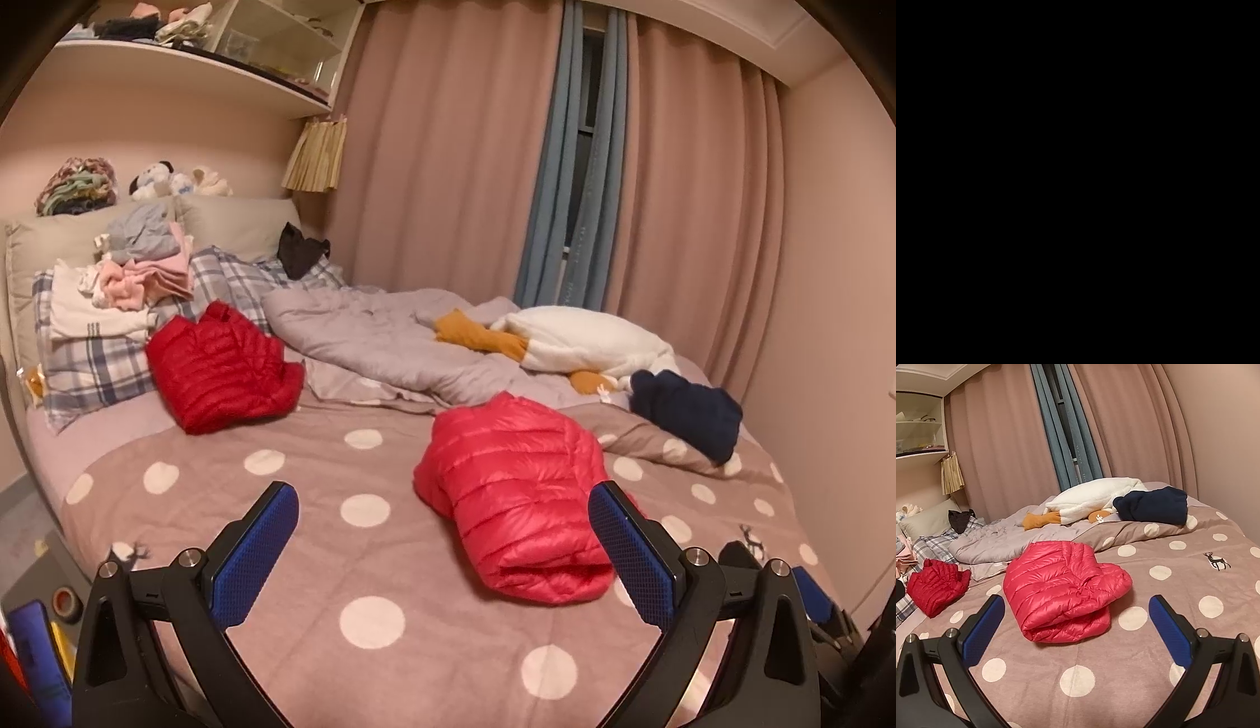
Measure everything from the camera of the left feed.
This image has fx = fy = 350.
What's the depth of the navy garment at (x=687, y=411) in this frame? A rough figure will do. 654 mm
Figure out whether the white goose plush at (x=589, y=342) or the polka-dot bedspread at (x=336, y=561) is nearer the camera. the polka-dot bedspread
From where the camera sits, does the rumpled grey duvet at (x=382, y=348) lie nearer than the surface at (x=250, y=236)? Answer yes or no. yes
